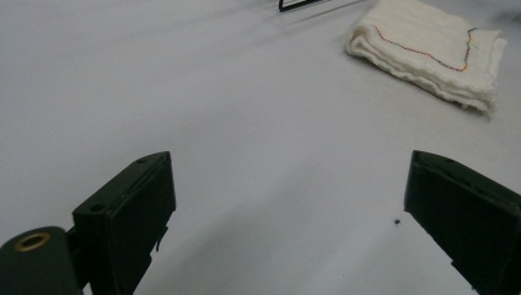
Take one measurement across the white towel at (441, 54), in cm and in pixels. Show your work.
Physical size ~ 14.2 cm
Opposite edges: (358, 23), (495, 74)
Size in the image = sqrt((495 - 358)**2 + (74 - 23)**2) = 146 px
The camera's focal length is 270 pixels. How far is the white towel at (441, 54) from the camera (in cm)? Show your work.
Distance from the camera = focal length * physical size / size in the image = 270 * 14.2 / 146 = 26.3 cm
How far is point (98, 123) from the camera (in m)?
0.17
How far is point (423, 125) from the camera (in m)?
0.21
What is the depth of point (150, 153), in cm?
15.8
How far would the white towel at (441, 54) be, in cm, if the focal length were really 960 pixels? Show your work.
Distance from the camera = focal length * physical size / size in the image = 960 * 14.2 / 146 = 93.4 cm
